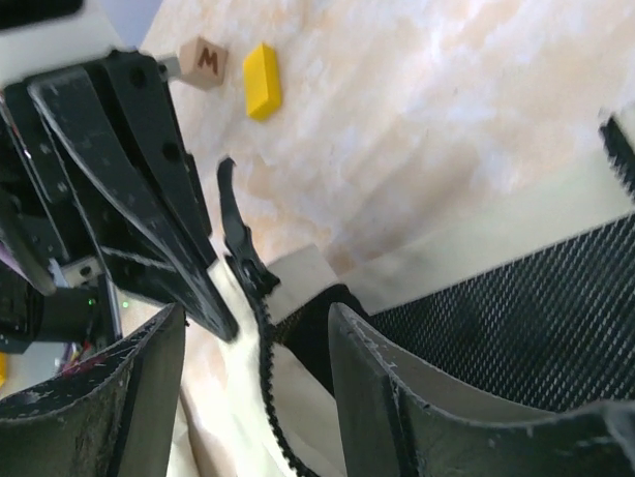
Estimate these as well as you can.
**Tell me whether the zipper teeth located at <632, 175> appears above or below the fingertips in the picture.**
Above

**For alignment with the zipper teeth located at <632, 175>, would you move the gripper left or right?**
Right

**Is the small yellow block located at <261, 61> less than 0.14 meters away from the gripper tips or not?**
No

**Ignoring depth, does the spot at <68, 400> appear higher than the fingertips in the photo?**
No

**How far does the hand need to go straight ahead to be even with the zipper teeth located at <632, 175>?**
0.031 meters

